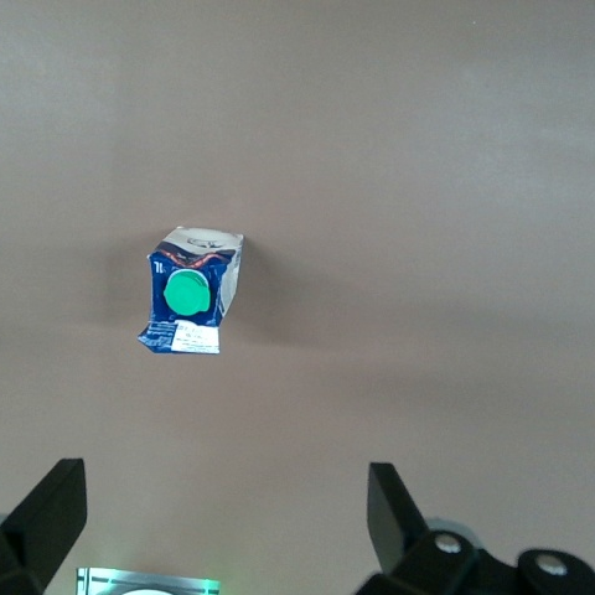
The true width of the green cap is 3.4cm.
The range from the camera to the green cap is 35.3cm.
